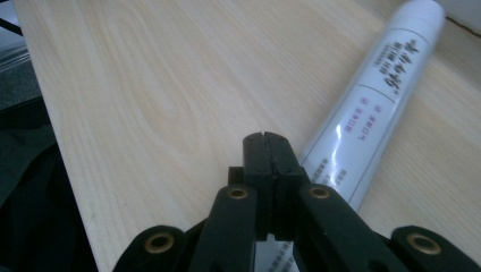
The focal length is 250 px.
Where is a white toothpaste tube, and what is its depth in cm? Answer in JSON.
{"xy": [342, 156], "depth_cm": 10.6}
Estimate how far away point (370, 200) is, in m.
0.120
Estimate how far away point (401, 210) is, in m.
0.117
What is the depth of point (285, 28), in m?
0.173
